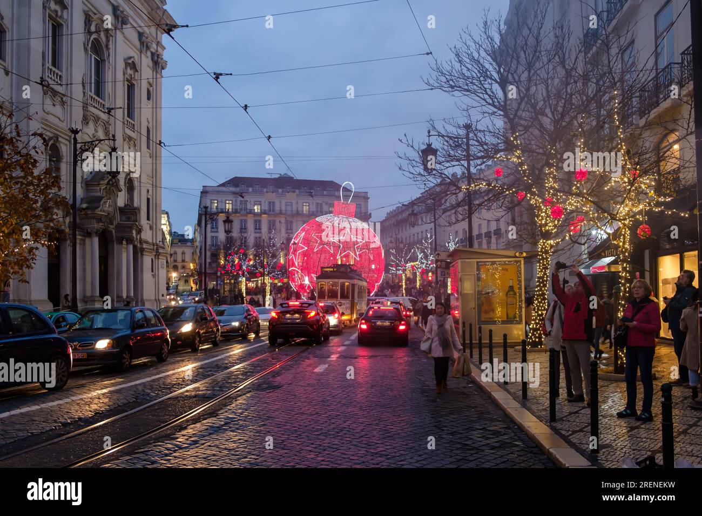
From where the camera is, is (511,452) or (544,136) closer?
(511,452)

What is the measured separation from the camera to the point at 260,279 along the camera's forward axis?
78.2 metres

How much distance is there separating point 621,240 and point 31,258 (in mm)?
14966

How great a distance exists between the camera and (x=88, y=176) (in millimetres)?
33062

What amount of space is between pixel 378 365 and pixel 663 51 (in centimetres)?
1231

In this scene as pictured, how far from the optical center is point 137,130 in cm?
4069

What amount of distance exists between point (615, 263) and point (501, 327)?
419cm

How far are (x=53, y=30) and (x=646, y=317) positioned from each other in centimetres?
3012

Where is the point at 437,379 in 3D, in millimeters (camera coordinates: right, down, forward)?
(1499, 2106, 11383)

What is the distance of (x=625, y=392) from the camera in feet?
34.3

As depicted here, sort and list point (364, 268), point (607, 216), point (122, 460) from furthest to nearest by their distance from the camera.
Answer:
point (364, 268), point (607, 216), point (122, 460)

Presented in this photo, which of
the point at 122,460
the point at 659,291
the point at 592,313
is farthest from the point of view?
the point at 659,291

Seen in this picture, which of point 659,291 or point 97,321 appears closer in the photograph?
point 97,321

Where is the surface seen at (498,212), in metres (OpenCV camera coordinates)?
(12.27, -3.80, 54.88)

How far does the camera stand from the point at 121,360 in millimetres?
14555

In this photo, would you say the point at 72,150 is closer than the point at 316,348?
No

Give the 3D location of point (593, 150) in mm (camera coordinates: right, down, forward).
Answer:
(5725, -2528, 15523)

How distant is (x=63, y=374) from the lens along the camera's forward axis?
38.5ft

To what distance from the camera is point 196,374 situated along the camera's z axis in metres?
14.0

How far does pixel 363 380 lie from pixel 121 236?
26865mm

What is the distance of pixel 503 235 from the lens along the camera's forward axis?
175ft

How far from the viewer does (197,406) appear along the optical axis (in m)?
9.77
